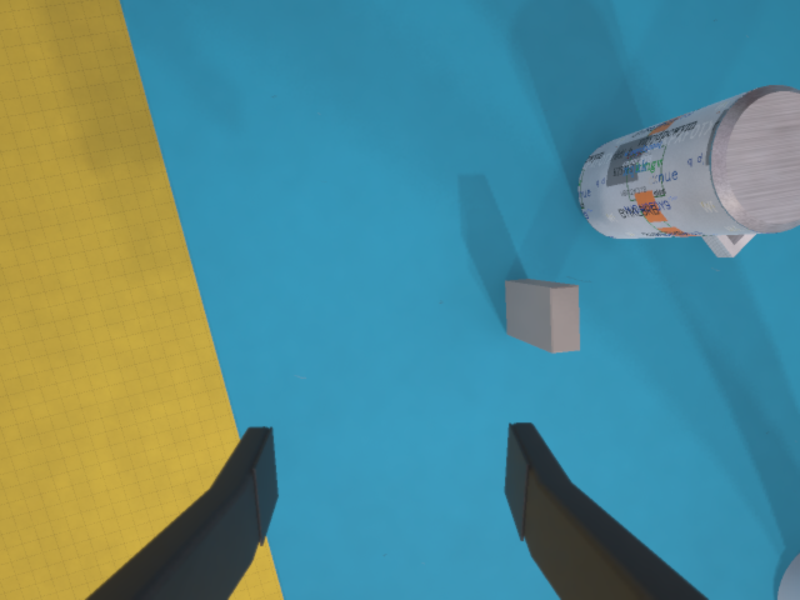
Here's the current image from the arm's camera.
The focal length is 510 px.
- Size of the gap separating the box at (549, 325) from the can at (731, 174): 5 cm
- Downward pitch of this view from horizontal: 78°
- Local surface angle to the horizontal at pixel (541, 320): 90°
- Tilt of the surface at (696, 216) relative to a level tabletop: 90°
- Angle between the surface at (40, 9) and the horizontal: 0°
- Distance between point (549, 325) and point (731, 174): 11 cm
